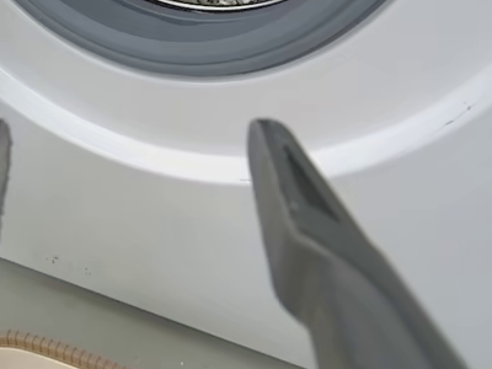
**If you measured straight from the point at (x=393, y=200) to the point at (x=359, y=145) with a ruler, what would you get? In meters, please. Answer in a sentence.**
The point at (x=393, y=200) and the point at (x=359, y=145) sit about 0.041 meters from each other.

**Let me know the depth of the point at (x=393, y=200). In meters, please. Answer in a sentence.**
The distance from the camera to the point at (x=393, y=200) is 0.423 meters.

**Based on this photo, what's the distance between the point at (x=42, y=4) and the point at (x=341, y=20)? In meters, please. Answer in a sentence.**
The distance separating the point at (x=42, y=4) and the point at (x=341, y=20) is roughly 0.220 meters.

